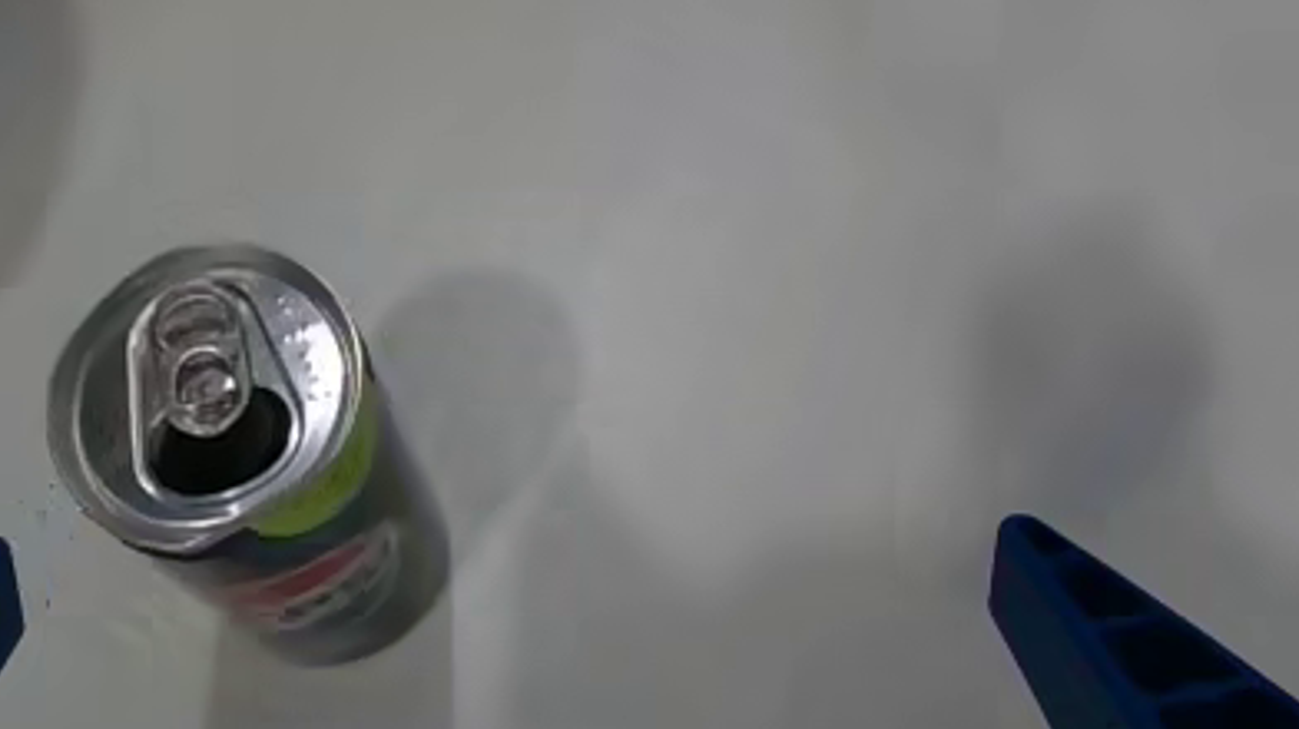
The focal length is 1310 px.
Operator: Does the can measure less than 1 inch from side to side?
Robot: Nope.
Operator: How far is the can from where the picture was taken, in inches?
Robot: ~8.3 inches.
